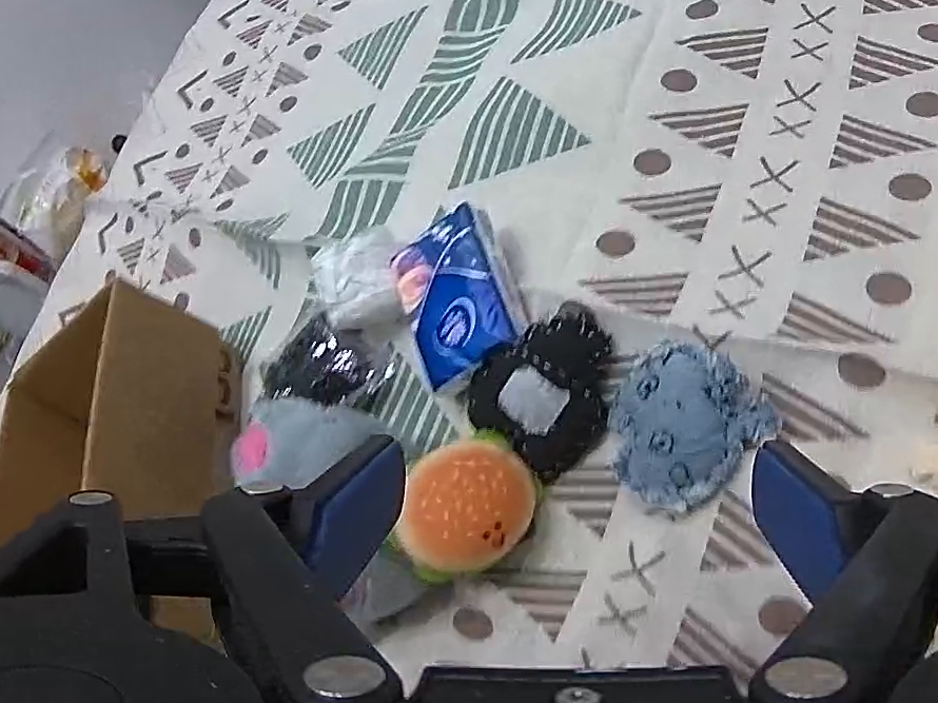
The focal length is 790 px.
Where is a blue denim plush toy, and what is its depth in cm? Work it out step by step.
Pixel: (686, 414)
Edge pixels: (622, 483), (735, 366)
Size in the image = sqrt((735 - 622)^2 + (483 - 366)^2) = 163 px
Physical size ≈ 6.0 cm
Depth = focal length * physical size / size in the image = 790 * 6.0 / 163 = 29.1 cm
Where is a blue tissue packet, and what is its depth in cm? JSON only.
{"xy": [463, 305], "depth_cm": 32.5}
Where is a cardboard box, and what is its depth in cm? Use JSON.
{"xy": [112, 405], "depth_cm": 32.5}
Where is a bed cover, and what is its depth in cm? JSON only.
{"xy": [709, 39], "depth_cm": 37.5}
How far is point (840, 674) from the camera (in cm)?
5.6
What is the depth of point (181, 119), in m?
0.623
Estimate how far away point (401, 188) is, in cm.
41.0
